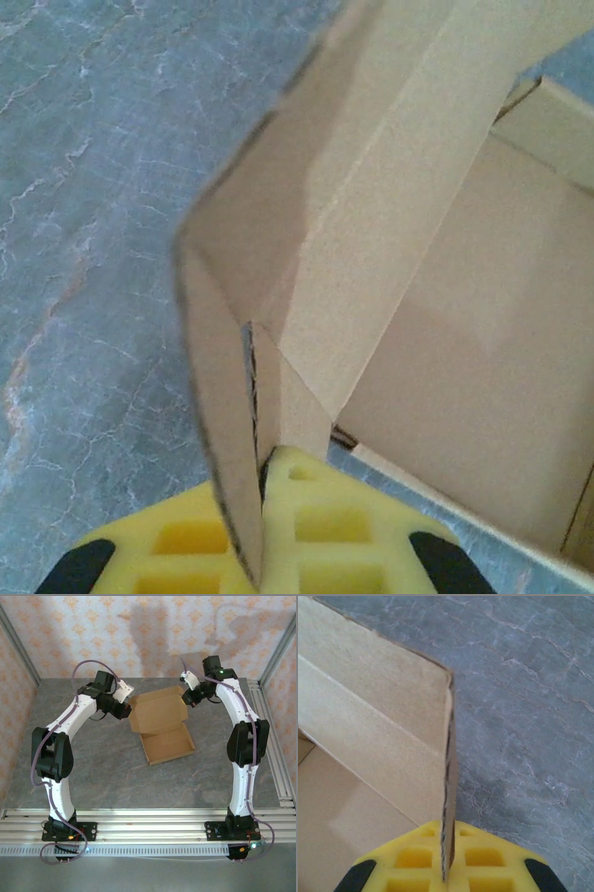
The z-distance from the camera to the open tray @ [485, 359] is 26 cm.
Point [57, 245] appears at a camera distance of 22 cm.
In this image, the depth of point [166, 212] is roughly 24 cm.
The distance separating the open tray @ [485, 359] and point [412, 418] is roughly 5 cm.
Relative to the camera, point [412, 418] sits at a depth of 25 cm.
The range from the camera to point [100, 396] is 21 cm.
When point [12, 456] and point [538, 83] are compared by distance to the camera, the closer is point [12, 456].
